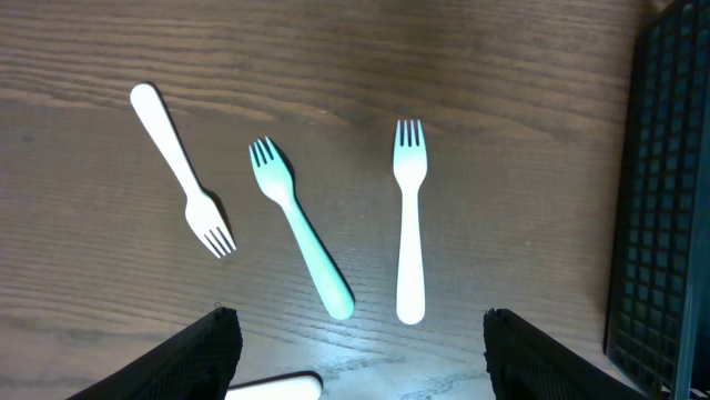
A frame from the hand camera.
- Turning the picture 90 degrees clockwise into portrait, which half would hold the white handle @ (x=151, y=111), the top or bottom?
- top
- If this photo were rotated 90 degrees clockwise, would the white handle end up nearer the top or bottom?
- top
